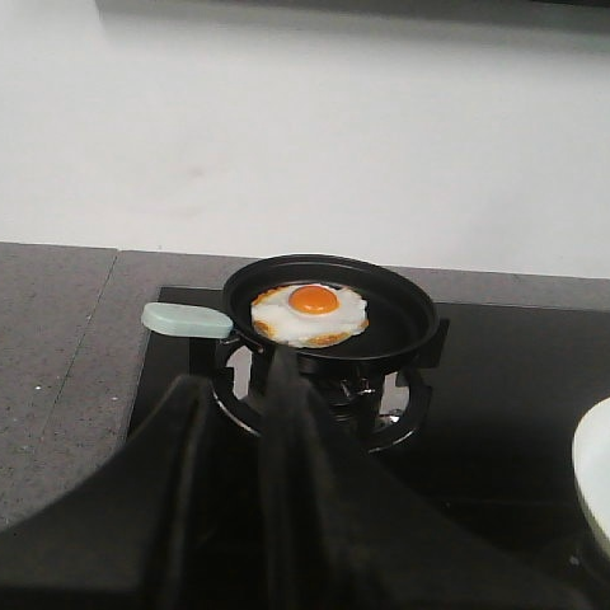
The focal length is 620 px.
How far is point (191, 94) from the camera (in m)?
0.69
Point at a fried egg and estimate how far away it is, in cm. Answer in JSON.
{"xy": [300, 314], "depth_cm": 49.4}
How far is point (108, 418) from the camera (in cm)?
47.9
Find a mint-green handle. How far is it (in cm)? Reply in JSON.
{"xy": [167, 318], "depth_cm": 38.5}
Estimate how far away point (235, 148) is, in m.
0.72
